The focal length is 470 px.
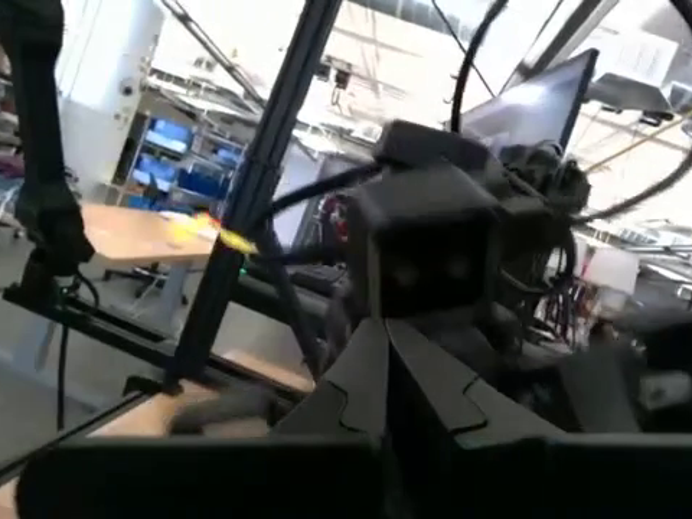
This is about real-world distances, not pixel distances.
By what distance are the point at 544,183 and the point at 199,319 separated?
1.419ft

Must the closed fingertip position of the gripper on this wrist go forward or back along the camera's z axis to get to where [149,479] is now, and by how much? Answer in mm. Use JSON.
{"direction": "back", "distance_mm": 75}

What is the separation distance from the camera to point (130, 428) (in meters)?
0.45

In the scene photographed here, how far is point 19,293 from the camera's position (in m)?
0.62

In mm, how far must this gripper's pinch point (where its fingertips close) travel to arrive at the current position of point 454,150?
142

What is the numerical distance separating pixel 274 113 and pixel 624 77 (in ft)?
10.38

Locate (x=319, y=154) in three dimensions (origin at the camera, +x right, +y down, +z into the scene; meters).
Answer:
(-0.262, -1.031, 4.618)

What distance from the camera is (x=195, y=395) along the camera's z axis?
562mm

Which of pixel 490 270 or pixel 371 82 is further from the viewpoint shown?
pixel 371 82

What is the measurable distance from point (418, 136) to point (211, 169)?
4.56 meters

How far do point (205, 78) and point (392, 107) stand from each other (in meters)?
1.78

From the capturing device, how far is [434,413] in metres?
0.07

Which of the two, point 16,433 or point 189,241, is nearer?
point 16,433

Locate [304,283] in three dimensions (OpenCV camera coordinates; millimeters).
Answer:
(-92, 53, 1053)

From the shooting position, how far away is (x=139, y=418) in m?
0.47

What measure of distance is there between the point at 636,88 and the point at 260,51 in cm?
303.3

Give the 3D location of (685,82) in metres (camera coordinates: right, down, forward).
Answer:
(2.171, -1.130, 2.980)

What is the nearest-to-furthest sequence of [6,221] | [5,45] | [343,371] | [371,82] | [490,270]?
[343,371] < [490,270] < [5,45] < [6,221] < [371,82]

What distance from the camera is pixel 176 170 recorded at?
14.072 feet

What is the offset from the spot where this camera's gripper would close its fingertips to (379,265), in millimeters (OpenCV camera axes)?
(2, -17, 54)

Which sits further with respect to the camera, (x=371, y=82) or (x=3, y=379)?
(x=371, y=82)

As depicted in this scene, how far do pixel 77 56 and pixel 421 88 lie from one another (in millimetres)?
2885

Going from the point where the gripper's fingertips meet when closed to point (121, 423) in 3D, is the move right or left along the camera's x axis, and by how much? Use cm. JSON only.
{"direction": "left", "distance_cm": 22.9}

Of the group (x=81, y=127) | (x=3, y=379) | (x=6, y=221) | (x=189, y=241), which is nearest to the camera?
(x=6, y=221)

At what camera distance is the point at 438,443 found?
0.07 metres

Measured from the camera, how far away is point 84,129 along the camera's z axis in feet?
11.65

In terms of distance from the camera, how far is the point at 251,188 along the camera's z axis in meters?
0.60
